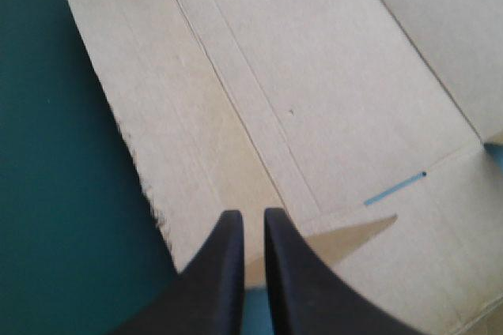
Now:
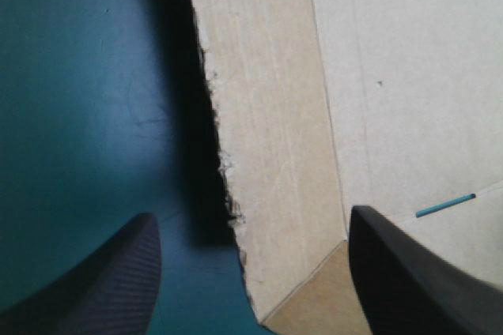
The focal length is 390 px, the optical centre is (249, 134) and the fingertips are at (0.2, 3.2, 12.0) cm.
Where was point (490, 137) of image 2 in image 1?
[420, 119]
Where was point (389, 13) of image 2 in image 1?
[282, 62]
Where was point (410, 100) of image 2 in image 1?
[323, 115]
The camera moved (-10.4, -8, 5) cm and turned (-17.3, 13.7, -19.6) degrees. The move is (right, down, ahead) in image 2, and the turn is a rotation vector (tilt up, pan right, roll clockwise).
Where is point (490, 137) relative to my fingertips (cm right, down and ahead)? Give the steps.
Match in image 1: (420, 119)
Lens distortion: small
With the camera's turn undone = (420, 119) rotated by (17.3, -13.7, 19.6) degrees = (338, 46)
Shift in x = 338 - 490 = -152 px
Pixels from centre = 338 - 249 = 89 px
Depth = (focal length * move right - pixels from centre * move ahead) / shift = (390 * (-10.4) - 89 * 5) / (-152) = (-4056 - 445) / (-152) = -4501 / (-152) = 29.6 cm
Right of the camera: about 18.0 cm
Down from the camera: about 0.2 cm
From the fingertips = (right, down, depth) - fingertips = (18.0, 0.2, 29.6) - (0.2, 3.2, 12.0) = (17.8, -3.0, 17.6) cm
Would the fingertips close on that exact spot? no
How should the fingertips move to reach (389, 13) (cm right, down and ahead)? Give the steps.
Match in image 1: (282, 62)
Lens distortion: small
With the camera's turn undone = (282, 62) rotated by (17.3, -13.7, 19.6) degrees = (234, -68)
Shift in x = 234 - 389 = -155 px
Pixels from centre = 234 - 249 = -15 px
Depth = (focal length * move right - pixels from centre * move ahead) / shift = (390 * (-10.4) - (-15) * 5) / (-155) = (-4056 - (-75)) / (-155) = -3981 / (-155) = 25.7 cm
Right of the camera = (x - centre x) * depth / focal length = (389 - 249) * 25.7 / 390 = 9.2 cm
Down from the camera = (y - centre y) * depth / focal length = (13 - 134) * 25.7 / 390 = -8.0 cm
From the fingertips = (right, down, depth) - fingertips = (9.2, -8.0, 25.7) - (0.2, 3.2, 12.0) = (9.0, -11.2, 13.7) cm
Would the fingertips close on that exact spot? no
